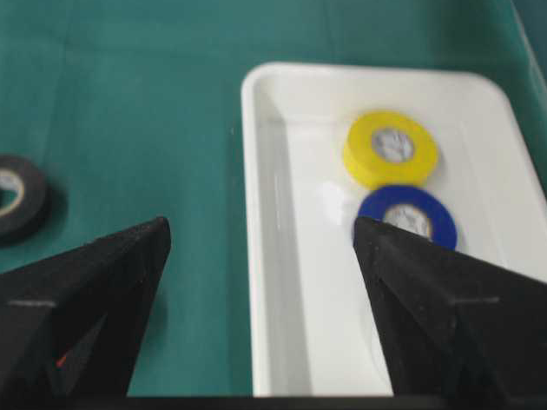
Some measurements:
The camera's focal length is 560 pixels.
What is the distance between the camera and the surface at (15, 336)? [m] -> 0.080
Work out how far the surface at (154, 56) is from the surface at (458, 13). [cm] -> 31.7
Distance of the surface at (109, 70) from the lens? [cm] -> 47.7
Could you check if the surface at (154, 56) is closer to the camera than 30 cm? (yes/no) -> No
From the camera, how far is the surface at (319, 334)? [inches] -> 14.9
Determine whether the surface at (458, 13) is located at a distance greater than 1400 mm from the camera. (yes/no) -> No
